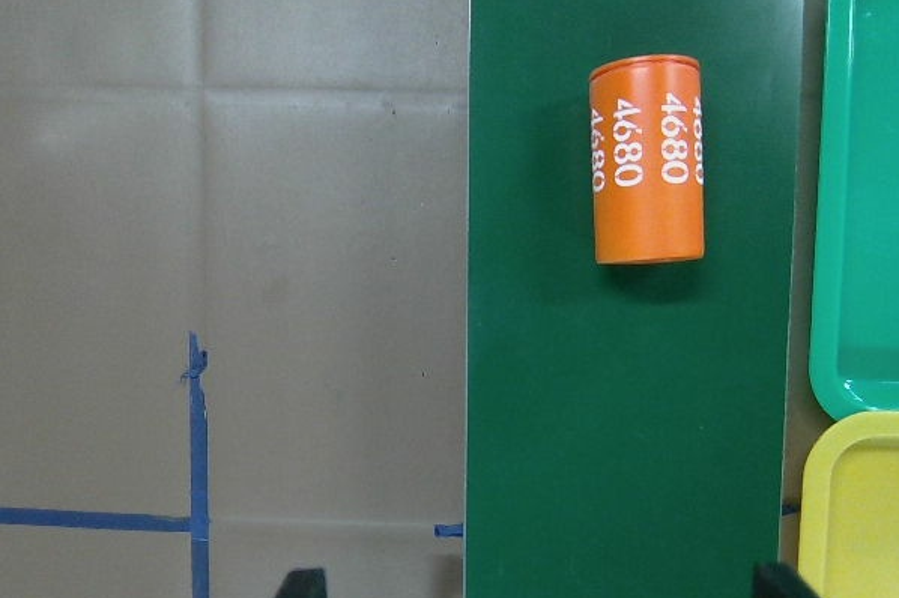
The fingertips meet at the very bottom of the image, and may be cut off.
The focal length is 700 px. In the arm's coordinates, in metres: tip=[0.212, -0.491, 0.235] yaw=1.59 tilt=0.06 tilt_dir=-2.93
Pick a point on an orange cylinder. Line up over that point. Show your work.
Orange cylinder: pixel (647, 98)
Spot straight below the gripper: (515, 441)
Offset right in the picture ~ 0.056 m
Offset up in the picture ~ 0.148 m
Picture right, in the arm's axes = (cos(yaw), sin(yaw)) = (cos(1.59), sin(1.59)) = (-0.019, 1.000)
Picture up, in the arm's axes = (-sin(yaw), cos(yaw)) = (-1.000, -0.019)
Move = offset right * picture right + offset up * picture up = 0.056 * (-0.019, 1.000) + 0.148 * (-1.000, -0.019) = (-0.149, 0.053) m
Goal = tip + move = (0.212, -0.491) + (-0.149, 0.053) = (0.063, -0.438) m
Distance to move = sqrt((-0.149)**2 + 0.053**2) = 0.158 m
Already lined up (within 0.02 m)? 0.158 >= 0.02, so no
